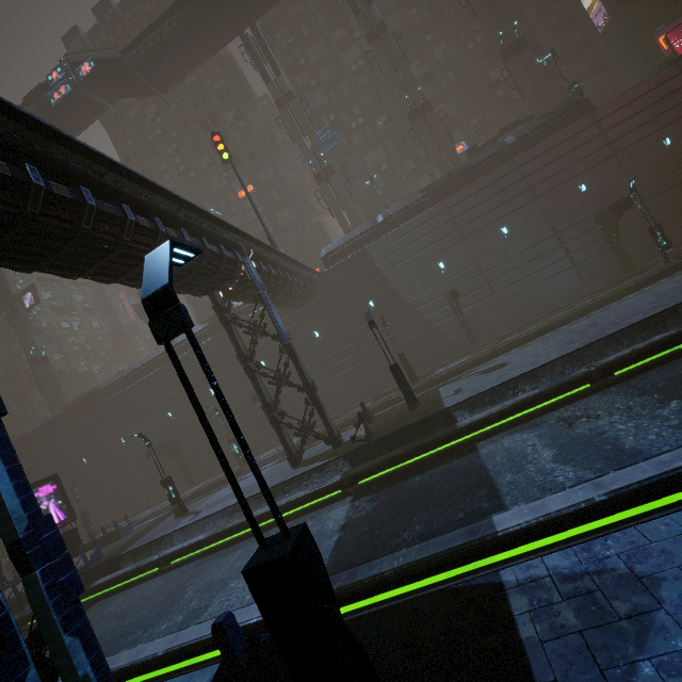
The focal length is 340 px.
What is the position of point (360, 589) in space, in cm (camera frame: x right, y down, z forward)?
(39, 495, 678)

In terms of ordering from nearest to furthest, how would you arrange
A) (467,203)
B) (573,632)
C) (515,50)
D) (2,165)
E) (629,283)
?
(573,632) < (2,165) < (629,283) < (467,203) < (515,50)

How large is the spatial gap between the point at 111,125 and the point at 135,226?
50033mm

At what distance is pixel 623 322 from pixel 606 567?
1310 centimetres

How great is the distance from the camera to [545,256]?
1049 inches

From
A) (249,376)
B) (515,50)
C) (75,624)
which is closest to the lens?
(75,624)

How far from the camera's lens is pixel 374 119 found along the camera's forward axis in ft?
131

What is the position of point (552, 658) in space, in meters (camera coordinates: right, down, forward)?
(2.17, 3.25, 3.50)

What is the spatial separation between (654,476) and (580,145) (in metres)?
29.4

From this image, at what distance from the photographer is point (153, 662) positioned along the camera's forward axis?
7949mm

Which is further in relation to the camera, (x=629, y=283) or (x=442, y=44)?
(x=442, y=44)

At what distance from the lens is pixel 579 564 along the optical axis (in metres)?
4.37

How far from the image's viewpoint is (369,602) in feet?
22.7

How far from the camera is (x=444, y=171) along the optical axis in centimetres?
3209

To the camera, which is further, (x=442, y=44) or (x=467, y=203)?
(x=442, y=44)

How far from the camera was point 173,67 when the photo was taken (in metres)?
34.5

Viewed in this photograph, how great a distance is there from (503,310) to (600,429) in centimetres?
2019

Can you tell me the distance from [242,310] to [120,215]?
907 inches

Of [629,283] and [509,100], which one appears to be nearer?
[629,283]

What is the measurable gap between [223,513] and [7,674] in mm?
13964

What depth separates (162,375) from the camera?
34.8 metres

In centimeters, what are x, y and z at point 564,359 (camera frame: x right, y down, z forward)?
(885, 74, 1352)

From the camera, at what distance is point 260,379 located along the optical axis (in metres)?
18.7
